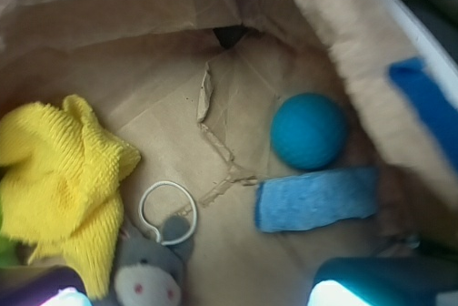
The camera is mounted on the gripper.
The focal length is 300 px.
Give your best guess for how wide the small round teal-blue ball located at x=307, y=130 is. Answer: approx. 4.0 cm
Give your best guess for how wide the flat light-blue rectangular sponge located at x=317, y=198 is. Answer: approx. 2.8 cm
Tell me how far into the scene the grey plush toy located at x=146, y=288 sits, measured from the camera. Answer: approx. 13.1 cm
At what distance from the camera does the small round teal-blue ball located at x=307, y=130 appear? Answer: approx. 15.3 cm
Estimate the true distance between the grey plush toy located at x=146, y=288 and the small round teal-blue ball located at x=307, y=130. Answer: approx. 11.0 cm
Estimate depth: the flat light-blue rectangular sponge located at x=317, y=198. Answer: approx. 15.0 cm
